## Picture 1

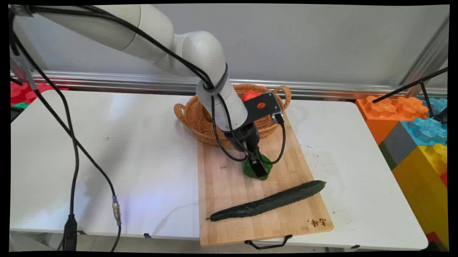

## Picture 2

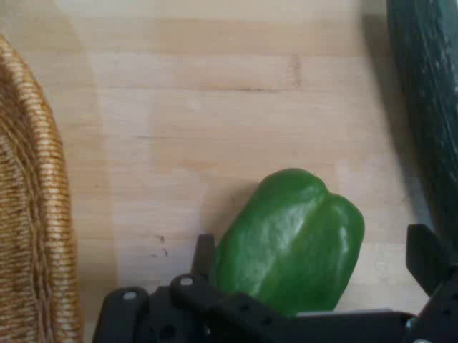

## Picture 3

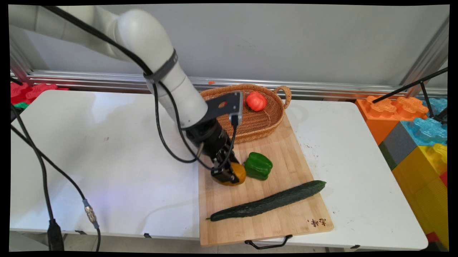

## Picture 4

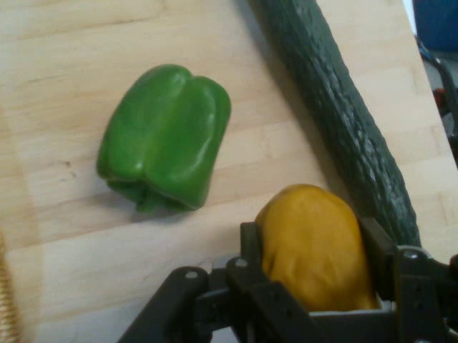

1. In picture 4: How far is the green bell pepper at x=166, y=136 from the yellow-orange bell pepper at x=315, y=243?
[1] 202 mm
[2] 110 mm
2
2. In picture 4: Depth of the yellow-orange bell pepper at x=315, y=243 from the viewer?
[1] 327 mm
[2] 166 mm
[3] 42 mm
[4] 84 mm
2
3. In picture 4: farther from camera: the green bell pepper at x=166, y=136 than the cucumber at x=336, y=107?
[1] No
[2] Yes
1
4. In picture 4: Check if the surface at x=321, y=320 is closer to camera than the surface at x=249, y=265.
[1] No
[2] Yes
2
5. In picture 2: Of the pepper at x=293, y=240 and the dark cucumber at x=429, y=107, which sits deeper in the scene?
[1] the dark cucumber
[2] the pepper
1
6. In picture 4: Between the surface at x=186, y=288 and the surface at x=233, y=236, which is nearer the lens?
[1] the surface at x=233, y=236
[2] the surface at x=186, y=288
2
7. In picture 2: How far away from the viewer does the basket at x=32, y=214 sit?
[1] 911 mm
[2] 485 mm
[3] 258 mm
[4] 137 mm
3
